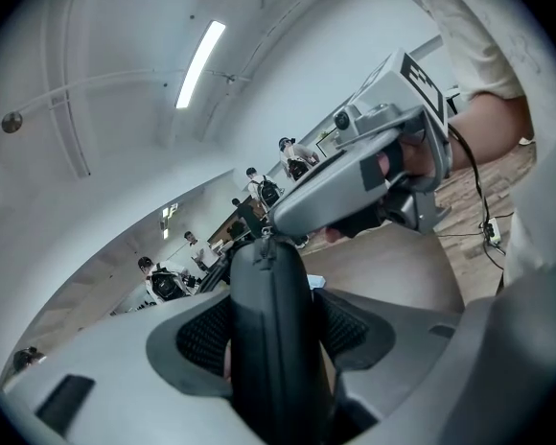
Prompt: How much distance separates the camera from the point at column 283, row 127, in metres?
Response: 2.469 metres

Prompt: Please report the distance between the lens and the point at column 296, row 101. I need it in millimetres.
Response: 2099 millimetres

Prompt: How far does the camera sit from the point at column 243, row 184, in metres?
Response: 3.622 metres

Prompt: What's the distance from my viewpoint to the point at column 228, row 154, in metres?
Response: 3.259 metres

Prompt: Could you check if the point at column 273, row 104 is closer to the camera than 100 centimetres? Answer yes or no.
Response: no

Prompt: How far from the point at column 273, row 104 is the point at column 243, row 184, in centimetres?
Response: 203.1 centimetres

